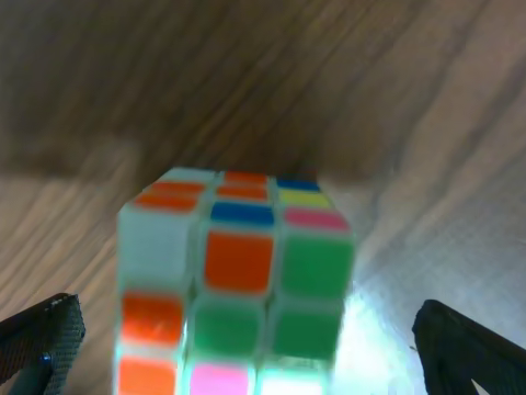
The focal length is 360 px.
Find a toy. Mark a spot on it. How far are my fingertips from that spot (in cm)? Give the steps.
Where the fingertips would meet: pixel (243, 326), depth ≈ 9.5 cm
Toy: pixel (237, 246), depth ≈ 8.0 cm
Ahead = object depth − fingertip depth = 8.0 − 9.5 = -1.5 cm
Right of the fingertips ≈ -0.1 cm
Down from the fingertips ≈ -2.4 cm
Straight-line distance = √(ahead² + right² + down²) = √((-1.5)² + (-0.1)² + (-2.4)²) = 2.8 cm
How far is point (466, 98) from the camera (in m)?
0.125
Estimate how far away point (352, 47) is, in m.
0.122
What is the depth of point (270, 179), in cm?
13.0
